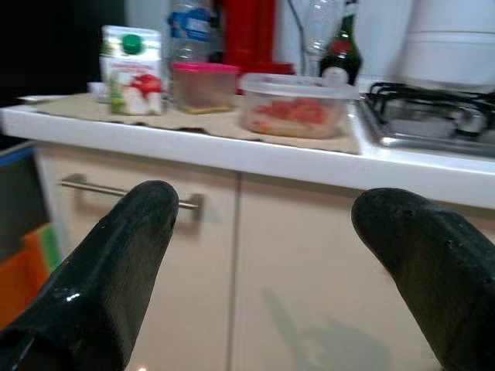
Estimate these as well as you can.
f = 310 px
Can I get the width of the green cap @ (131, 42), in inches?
0.9 in.
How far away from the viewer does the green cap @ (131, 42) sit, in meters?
0.389 m.
